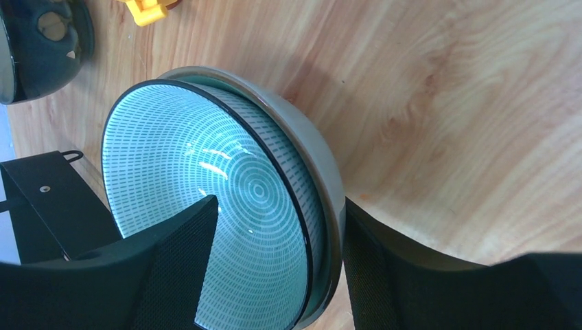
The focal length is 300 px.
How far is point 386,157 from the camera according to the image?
0.462 ft

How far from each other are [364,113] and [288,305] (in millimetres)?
92

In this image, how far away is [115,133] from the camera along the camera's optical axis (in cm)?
12.9

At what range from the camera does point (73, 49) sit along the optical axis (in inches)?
9.04

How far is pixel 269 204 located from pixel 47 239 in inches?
16.57

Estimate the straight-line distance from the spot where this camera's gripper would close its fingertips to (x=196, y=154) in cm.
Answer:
4.7

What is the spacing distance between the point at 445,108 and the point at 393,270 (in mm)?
81

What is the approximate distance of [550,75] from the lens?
0.100m

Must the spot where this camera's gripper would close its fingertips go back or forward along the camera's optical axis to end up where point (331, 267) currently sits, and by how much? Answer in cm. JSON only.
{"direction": "back", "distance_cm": 4.4}

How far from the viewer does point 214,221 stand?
0.141 meters

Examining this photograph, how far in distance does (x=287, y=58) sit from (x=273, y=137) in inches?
3.04

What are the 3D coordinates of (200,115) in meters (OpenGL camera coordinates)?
(-0.039, 0.022, -0.132)

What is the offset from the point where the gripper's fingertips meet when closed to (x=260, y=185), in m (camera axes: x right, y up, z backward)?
(-0.008, 0.009, 0.002)

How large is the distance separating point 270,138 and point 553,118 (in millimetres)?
99

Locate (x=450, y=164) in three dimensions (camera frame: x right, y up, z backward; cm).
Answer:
(6.9, -0.1, -12.6)

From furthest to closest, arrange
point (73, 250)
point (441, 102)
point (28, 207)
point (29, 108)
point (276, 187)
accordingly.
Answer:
1. point (29, 108)
2. point (28, 207)
3. point (73, 250)
4. point (276, 187)
5. point (441, 102)

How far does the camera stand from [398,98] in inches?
5.11

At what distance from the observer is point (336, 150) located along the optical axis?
15.5cm

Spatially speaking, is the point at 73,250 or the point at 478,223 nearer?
the point at 478,223

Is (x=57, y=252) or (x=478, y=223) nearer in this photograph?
(x=478, y=223)

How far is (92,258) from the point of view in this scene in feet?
0.235

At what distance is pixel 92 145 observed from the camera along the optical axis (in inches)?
12.85

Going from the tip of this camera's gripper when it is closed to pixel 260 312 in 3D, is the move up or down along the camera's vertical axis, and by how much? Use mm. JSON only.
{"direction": "down", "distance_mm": 48}

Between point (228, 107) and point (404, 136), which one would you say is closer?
point (228, 107)

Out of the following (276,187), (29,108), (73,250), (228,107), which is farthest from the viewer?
(29,108)

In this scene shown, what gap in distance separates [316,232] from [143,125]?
0.091 meters

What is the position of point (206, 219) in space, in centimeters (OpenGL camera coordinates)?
(-3.5, -2.4, -12.7)
